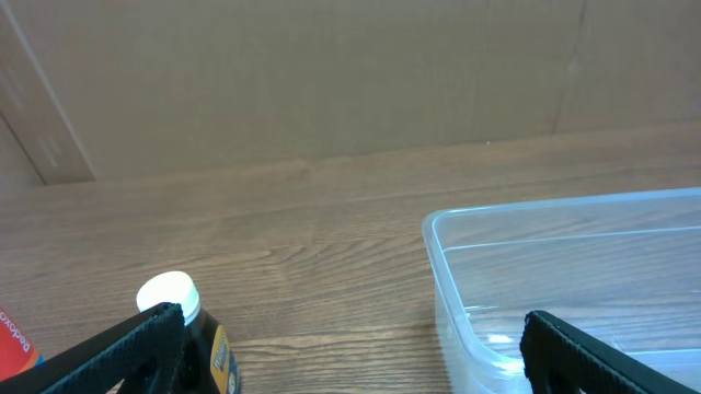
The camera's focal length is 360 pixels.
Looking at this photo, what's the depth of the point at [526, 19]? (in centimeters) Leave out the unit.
52.1
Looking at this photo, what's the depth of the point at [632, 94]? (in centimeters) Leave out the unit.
58.7
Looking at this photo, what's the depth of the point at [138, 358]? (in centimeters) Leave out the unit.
7.6
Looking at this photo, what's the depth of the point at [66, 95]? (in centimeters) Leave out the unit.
54.9
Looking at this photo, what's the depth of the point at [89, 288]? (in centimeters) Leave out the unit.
37.1
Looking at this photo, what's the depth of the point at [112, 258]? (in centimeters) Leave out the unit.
41.2
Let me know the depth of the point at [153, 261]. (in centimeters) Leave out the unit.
40.3
